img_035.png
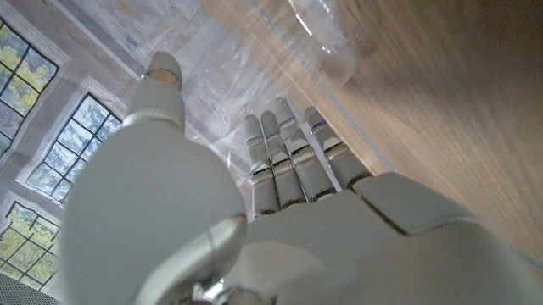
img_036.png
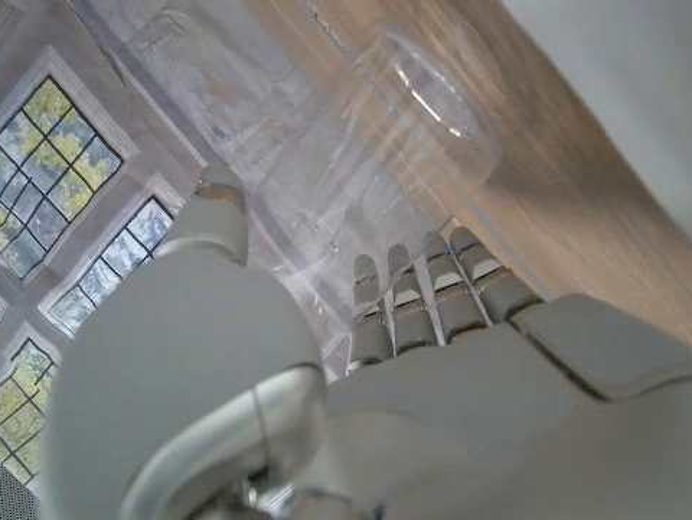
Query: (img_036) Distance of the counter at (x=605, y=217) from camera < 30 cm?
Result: Yes.
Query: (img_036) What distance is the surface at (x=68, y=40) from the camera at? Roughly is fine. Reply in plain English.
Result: The photo places the surface at (x=68, y=40) at a depth of 54 cm.
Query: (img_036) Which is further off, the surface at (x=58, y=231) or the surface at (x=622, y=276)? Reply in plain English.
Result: Between the surface at (x=58, y=231) and the surface at (x=622, y=276), the object deeper in the scene is the surface at (x=58, y=231).
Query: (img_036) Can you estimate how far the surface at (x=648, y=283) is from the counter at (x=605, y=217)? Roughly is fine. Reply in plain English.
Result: distance from the counter at (x=605, y=217) to the surface at (x=648, y=283) is roughly 4 cm
